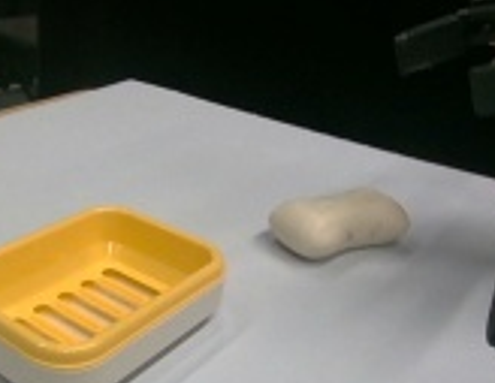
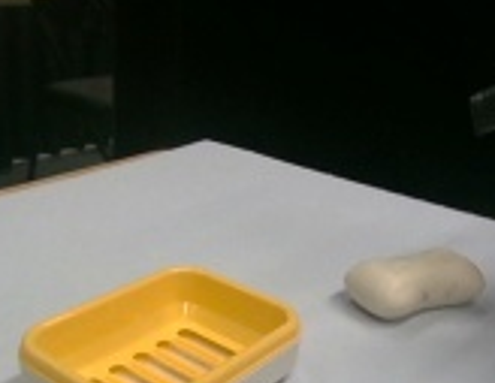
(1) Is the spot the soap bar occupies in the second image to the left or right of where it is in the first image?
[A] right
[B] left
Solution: [A]
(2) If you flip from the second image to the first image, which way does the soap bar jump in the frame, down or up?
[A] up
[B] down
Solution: [A]
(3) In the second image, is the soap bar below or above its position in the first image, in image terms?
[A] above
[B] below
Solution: [B]
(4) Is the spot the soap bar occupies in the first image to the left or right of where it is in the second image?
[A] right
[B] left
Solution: [B]
